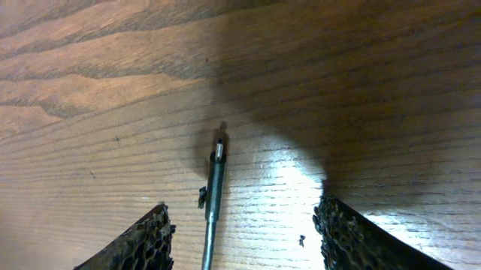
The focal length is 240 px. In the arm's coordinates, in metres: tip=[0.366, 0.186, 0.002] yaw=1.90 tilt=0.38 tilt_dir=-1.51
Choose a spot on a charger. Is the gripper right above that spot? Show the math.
Charger: at (214, 196)
Going straight down, the gripper lands at: (250, 201)
Gap right in the image: about -0.015 m
Gap up in the image: about 0.002 m
Image right, in the arm's axes = (cos(yaw), sin(yaw)) = (cos(1.90), sin(1.90)) = (-0.323, 0.946)
Image up, in the arm's axes = (-sin(yaw), cos(yaw)) = (-0.946, -0.323)
Move = gap right * image right + gap up * image up = -0.015 * (-0.323, 0.946) + 0.002 * (-0.946, -0.323) = (0.003, -0.015) m
New position = tip + move = (0.366, 0.186) + (0.003, -0.015) = (0.369, 0.171) m
Length of the move = sqrt(0.003^2 + (-0.015)^2) = 0.015 m
Lined up (within 0.02 m)? 0.015 < 0.02, so yes
